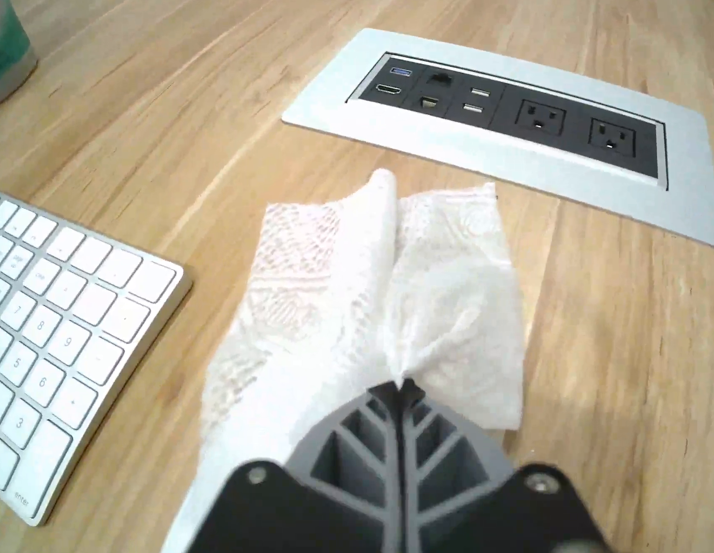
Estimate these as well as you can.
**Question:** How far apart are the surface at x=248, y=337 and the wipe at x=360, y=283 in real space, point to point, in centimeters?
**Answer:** Approximately 4.7 cm.

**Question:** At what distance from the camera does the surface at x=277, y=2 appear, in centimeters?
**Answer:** Depth: 32.7 cm.

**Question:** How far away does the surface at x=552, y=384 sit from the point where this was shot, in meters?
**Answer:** The camera is 0.141 m from the surface at x=552, y=384.

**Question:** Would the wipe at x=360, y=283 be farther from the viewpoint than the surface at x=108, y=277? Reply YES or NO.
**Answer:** NO

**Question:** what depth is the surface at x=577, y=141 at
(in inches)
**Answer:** It's 8.3 in away.

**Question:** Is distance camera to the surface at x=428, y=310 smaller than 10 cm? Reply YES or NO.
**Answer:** NO

